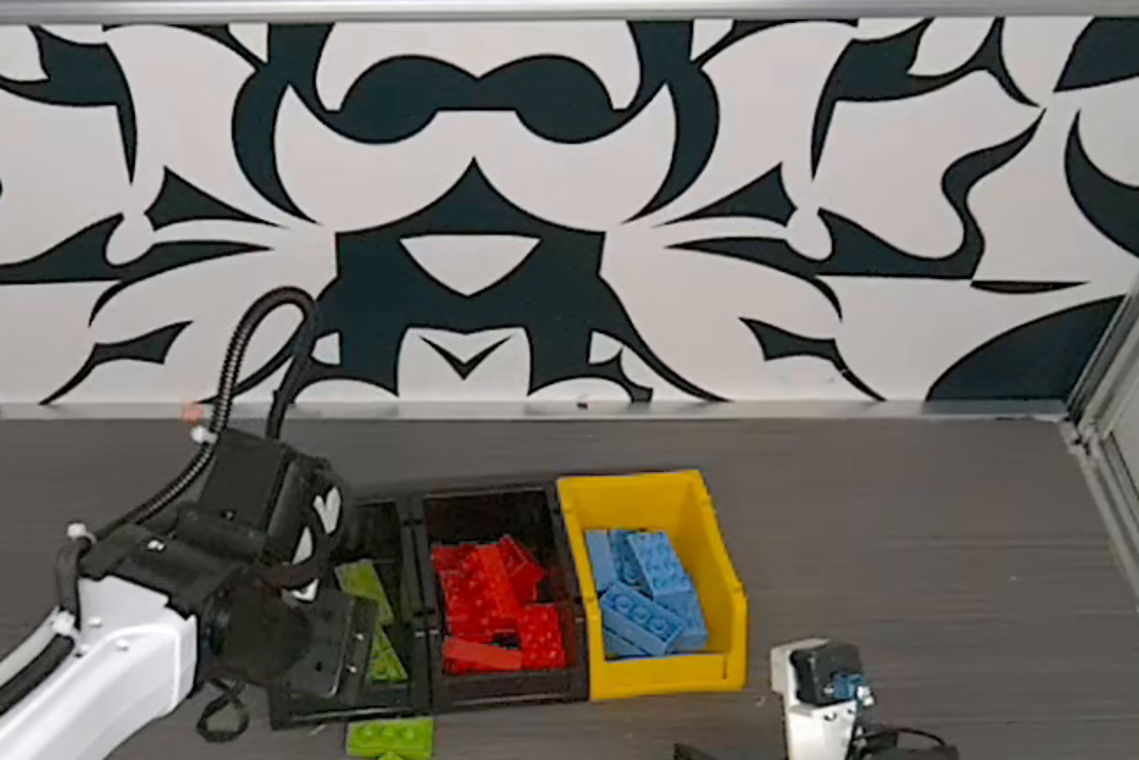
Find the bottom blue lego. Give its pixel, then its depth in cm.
(653, 604), 105.1 cm
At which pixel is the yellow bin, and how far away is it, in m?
(674, 504), 1.107 m
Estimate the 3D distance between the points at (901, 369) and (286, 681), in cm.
75.4
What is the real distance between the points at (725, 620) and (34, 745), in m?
0.62
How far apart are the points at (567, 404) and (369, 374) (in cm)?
19.4
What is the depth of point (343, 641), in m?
0.81
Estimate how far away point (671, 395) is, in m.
1.29
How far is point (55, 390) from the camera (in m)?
1.27
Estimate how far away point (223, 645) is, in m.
0.65
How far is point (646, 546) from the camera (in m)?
1.09
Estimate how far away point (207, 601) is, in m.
0.63
